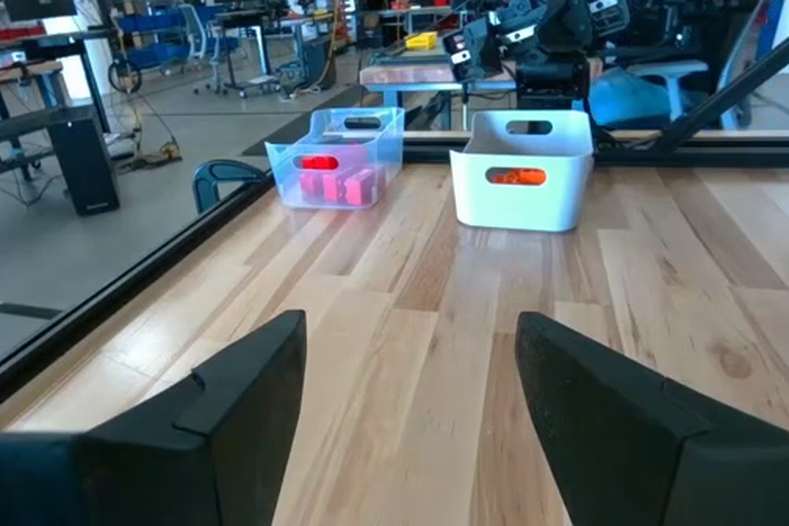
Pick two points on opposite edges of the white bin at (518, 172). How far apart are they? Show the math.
True size ≈ 12.9 cm
Edges: (453, 171), (589, 171)
Size in the image = 589 - 453 = 136 px
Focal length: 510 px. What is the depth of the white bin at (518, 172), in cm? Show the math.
Depth = focal length · true size / size in the image = 510 · 12.9 / 136 = 48.4 cm
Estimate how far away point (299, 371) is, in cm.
9.7
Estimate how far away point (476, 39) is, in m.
0.548
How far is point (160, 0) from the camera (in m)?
4.705
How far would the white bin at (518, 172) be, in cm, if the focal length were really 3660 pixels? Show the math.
Depth = focal length · true size / size in the image = 3660 · 12.9 / 136 = 347.2 cm
